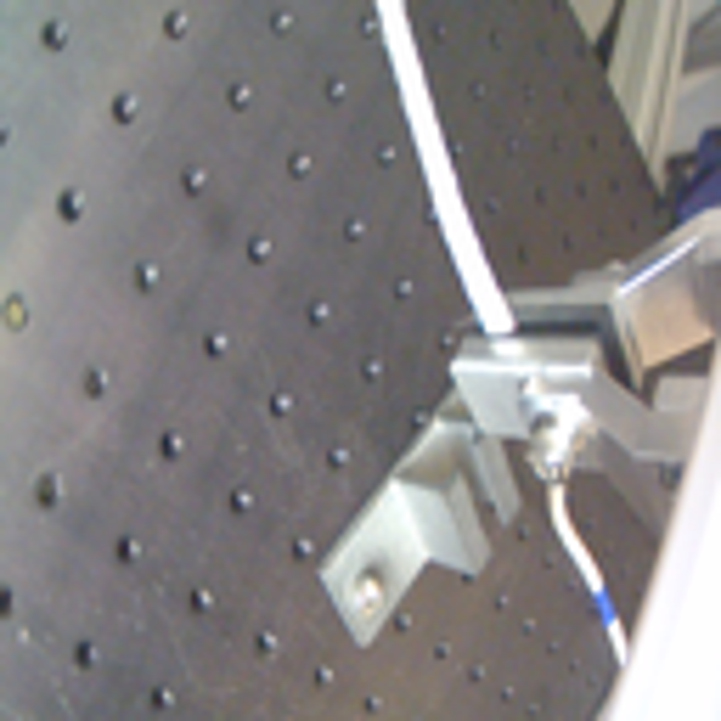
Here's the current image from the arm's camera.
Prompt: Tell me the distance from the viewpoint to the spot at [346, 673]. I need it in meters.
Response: 0.187 meters.

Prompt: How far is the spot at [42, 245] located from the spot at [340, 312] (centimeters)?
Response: 9.1 centimeters.

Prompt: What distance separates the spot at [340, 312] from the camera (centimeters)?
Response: 18.5 centimeters.

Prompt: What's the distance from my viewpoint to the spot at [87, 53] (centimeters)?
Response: 13.7 centimeters.

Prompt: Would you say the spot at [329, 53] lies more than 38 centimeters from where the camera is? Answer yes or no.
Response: No.

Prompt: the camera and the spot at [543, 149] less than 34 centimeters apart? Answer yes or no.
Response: Yes.

